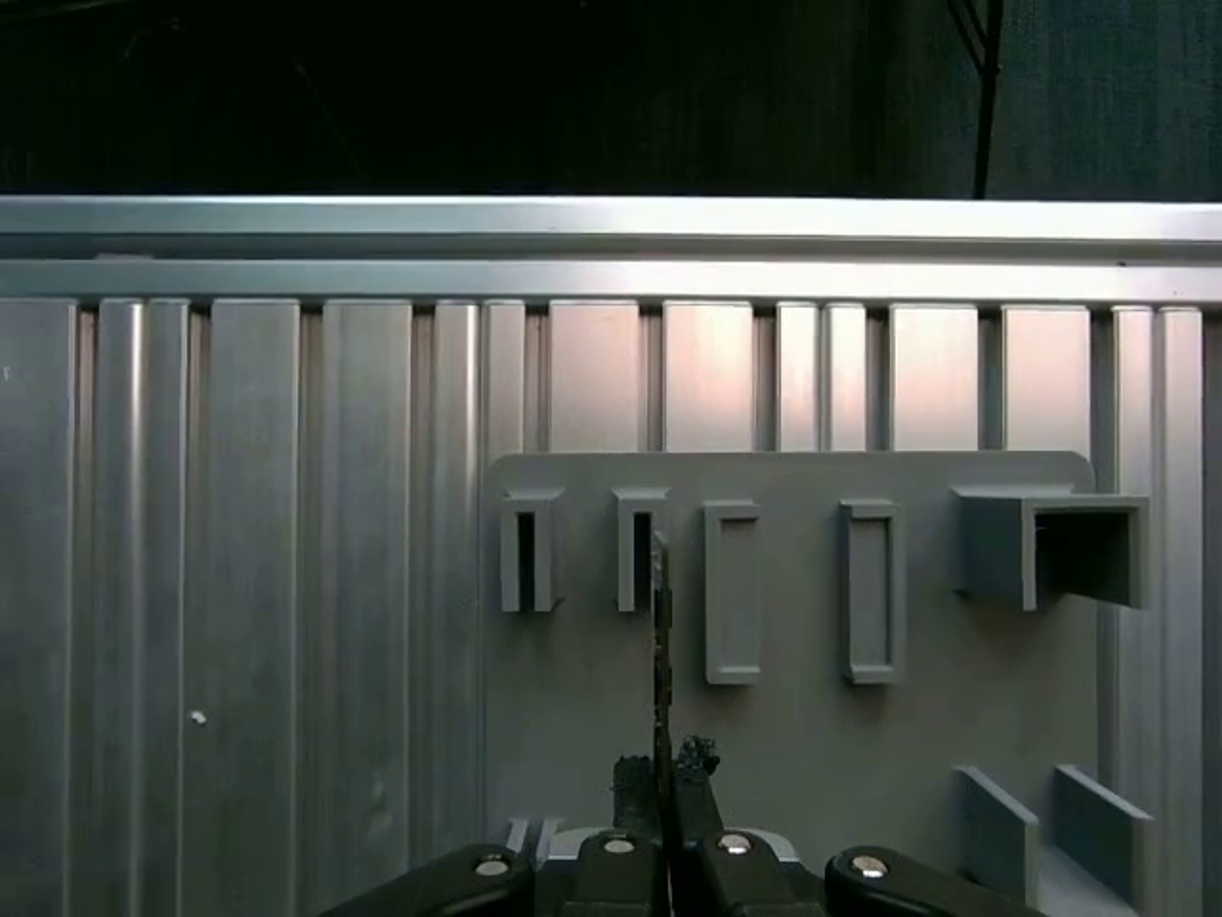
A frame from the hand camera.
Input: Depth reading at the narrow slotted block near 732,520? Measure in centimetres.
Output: approximately 24.7 centimetres
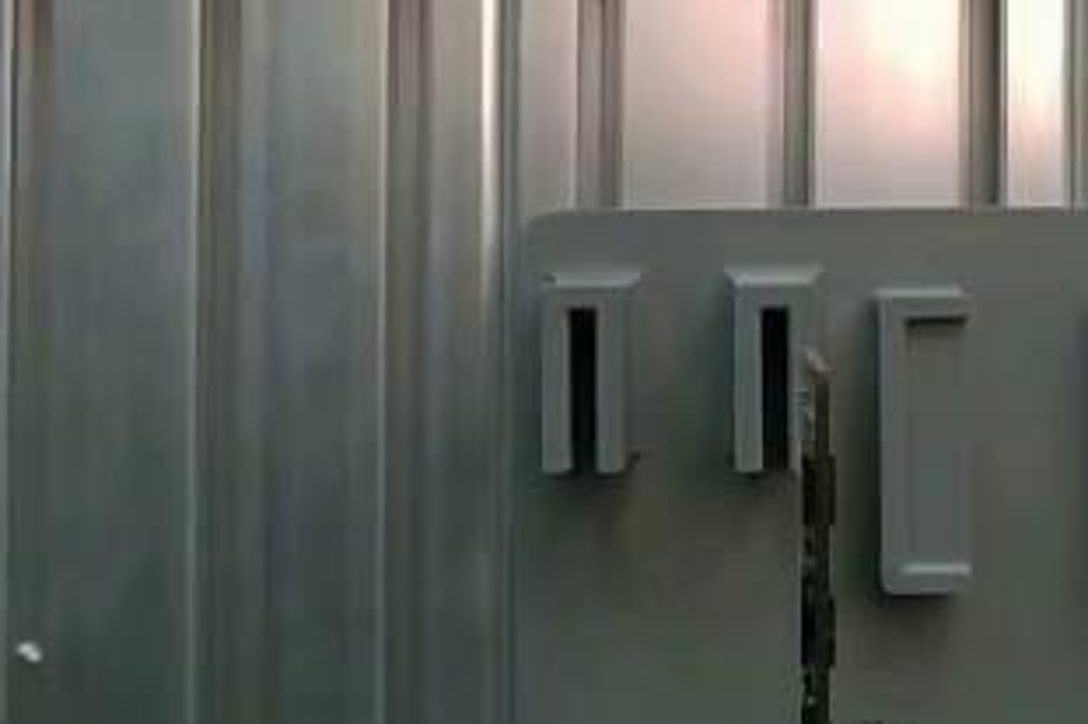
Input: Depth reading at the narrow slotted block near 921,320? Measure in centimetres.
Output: approximately 27.1 centimetres
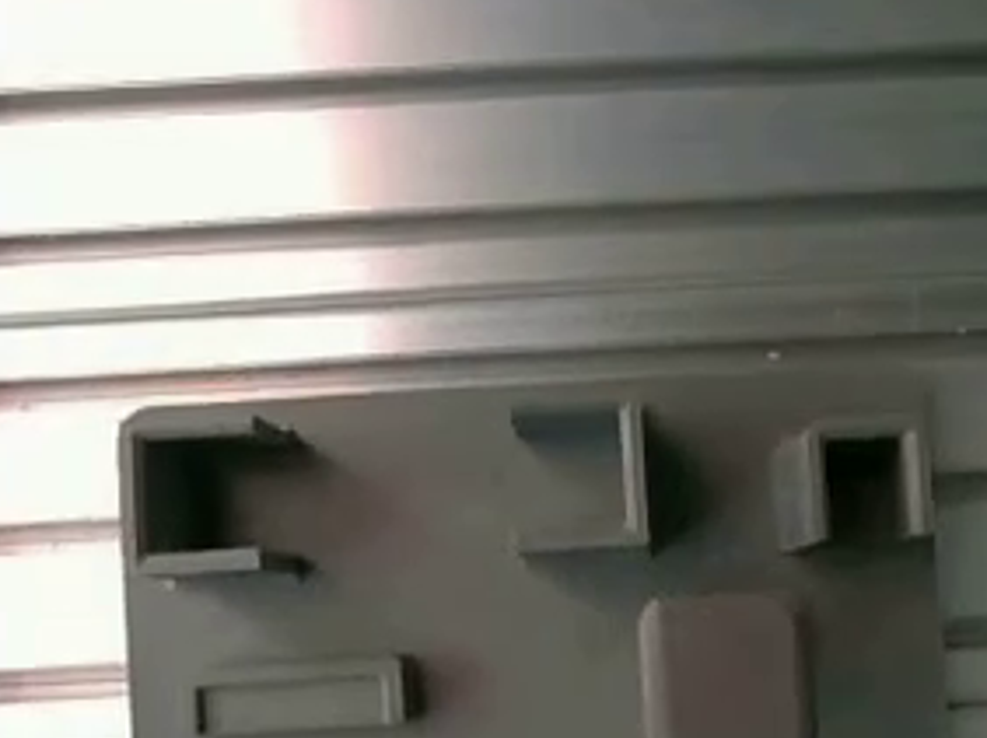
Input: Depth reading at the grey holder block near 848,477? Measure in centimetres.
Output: approximately 36.0 centimetres
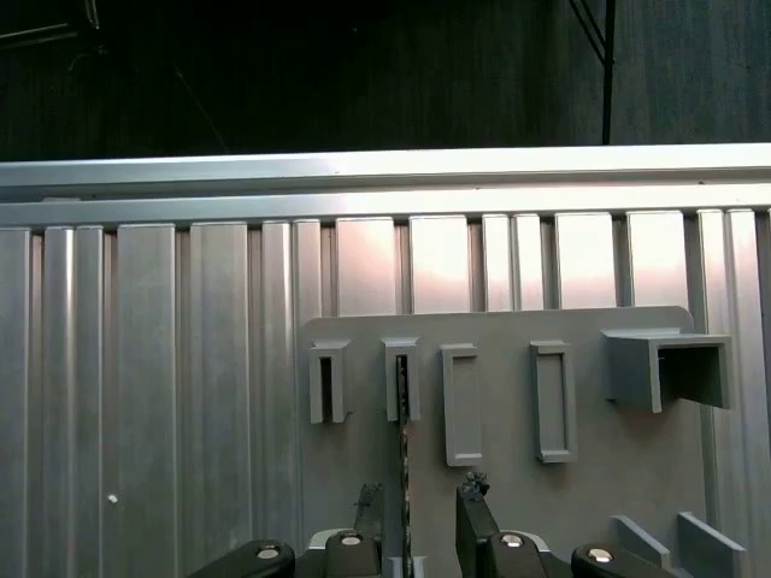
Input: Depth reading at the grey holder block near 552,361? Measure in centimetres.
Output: approximately 24.0 centimetres
